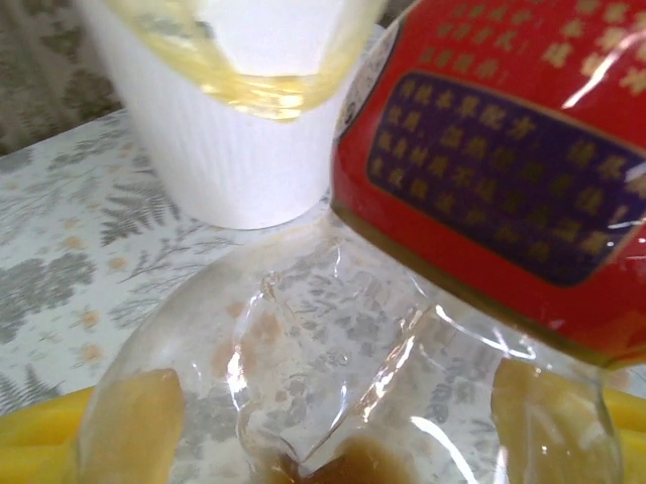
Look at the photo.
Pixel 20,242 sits 40.8 cm from the camera.
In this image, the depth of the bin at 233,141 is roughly 32.7 cm.
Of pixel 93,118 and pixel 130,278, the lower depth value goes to pixel 130,278.
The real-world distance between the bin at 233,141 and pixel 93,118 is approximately 34.5 cm.
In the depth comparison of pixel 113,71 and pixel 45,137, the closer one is pixel 113,71.
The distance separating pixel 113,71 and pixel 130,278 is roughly 19.5 cm.
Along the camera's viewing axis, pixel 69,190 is 45.4 cm out.
